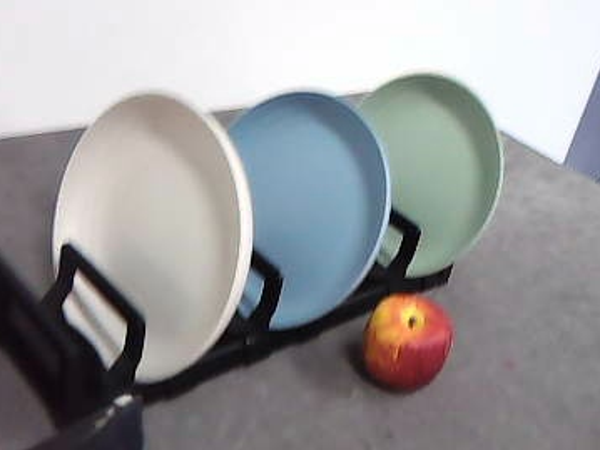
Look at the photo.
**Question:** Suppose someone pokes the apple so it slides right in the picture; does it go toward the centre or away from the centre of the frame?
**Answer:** away from the centre

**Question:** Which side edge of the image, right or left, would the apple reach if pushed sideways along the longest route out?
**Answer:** left

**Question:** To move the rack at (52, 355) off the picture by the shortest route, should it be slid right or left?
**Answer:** left

